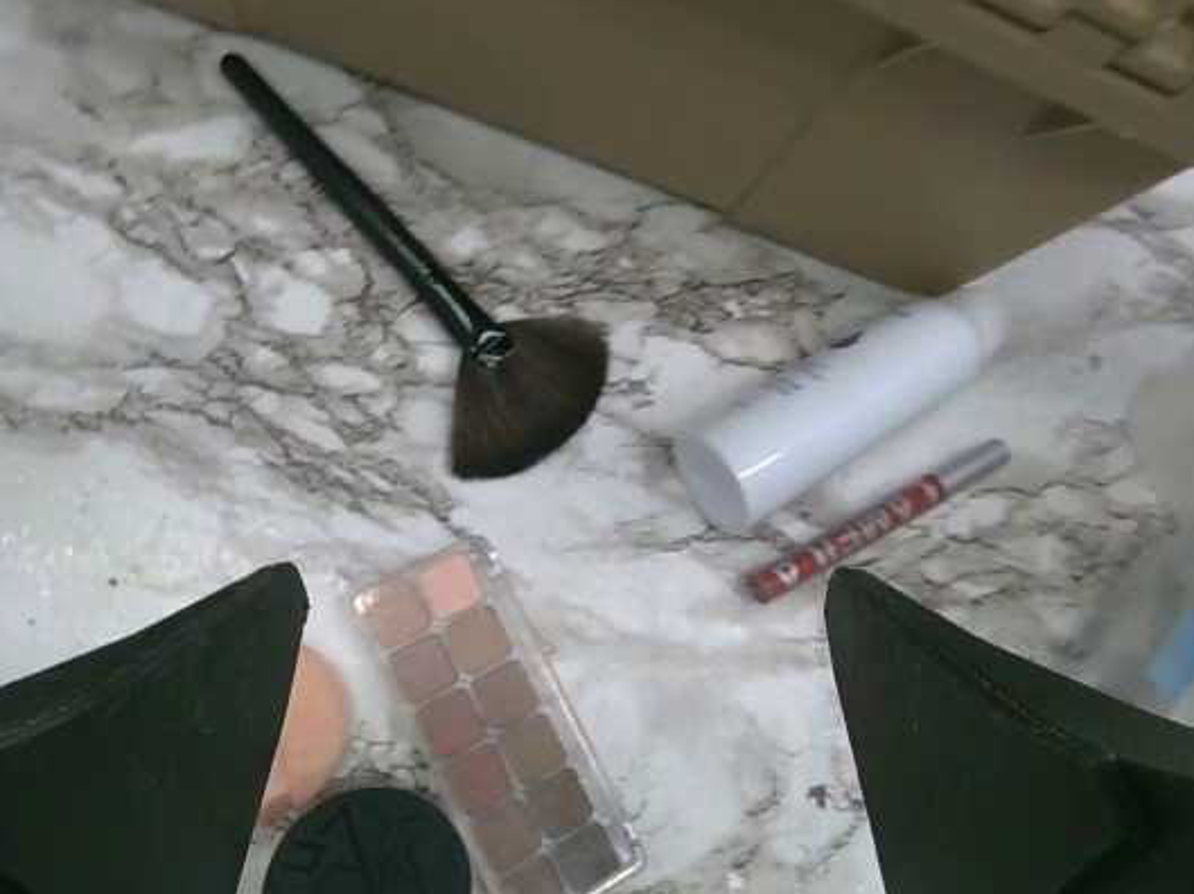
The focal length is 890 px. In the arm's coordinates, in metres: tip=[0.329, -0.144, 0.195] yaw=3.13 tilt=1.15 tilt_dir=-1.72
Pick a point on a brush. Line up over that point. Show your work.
Brush: at (533, 373)
Going straight down, the gripper lands at: (442, 650)
Offset right in the picture ≈ 0.029 m
Offset up in the picture ≈ 0.101 m
Picture right, in the arm's axes = (cos(yaw), sin(yaw)) = (cos(3.13), sin(3.13)) = (-1.000, 0.012)
Picture up, in the arm's axes = (-sin(yaw), cos(yaw)) = (-0.012, -1.000)
Move = offset right × picture right + offset up × picture up = 0.029 × (-1.000, 0.012) + 0.101 × (-0.012, -1.000) = (-0.030, -0.101) m
Goal = tip + move = (0.329, -0.144) + (-0.030, -0.101) = (0.299, -0.245) m
Distance to move = √((-0.030)² + (-0.101)²) = 0.105 m
Lined up before moving (within 0.02 m)? 0.105 ≥ 0.02, so no
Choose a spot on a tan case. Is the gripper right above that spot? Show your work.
Tan case: at (908, 102)
Going straight down, the gripper lands at: (442, 650)
Offset right in the picture ≈ 0.122 m
Offset up in the picture ≈ 0.161 m
Picture right, in the arm's axes = (cos(yaw), sin(yaw)) = (cos(3.13), sin(3.13)) = (-1.000, 0.012)
Picture up, in the arm's axes = (-sin(yaw), cos(yaw)) = (-0.012, -1.000)
Move = offset right × picture right + offset up × picture up = 0.122 × (-1.000, 0.012) + 0.161 × (-0.012, -1.000) = (-0.124, -0.160) m
Goal = tip + move = (0.329, -0.144) + (-0.124, -0.160) = (0.205, -0.304) m
Distance to move = √((-0.124)² + (-0.160)²) = 0.202 m
Lined up (within 0.02 m)? 0.202 ≥ 0.02, so no
